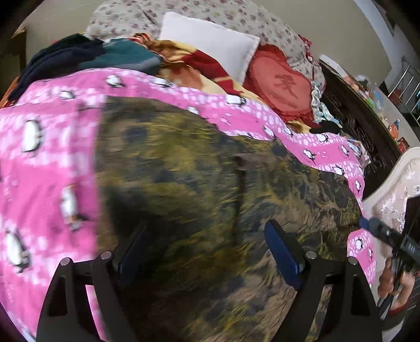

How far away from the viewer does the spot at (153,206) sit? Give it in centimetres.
13.4
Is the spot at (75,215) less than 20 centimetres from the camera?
Yes
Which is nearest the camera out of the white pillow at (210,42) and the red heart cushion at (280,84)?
white pillow
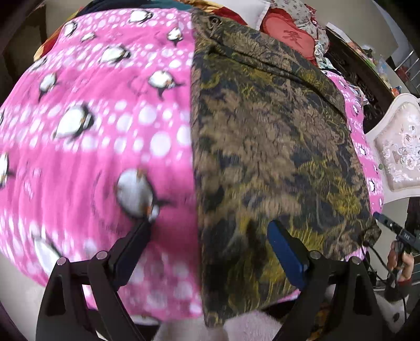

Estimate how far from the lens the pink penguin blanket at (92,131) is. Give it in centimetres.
12.2
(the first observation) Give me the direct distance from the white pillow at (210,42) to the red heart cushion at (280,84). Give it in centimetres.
34.6
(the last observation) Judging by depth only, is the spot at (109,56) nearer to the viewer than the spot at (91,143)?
No
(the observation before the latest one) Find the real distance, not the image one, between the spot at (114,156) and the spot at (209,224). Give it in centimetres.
11.0
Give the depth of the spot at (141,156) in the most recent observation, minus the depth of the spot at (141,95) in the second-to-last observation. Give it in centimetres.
-13.5
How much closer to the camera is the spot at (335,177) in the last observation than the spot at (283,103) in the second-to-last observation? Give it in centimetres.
37.8
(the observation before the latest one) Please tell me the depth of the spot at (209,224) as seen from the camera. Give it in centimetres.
15.2
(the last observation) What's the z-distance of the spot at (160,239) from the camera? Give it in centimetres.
11.2
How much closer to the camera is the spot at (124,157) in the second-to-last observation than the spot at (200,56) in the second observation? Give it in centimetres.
4.0
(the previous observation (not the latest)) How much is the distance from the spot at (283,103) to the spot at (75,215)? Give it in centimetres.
74.0
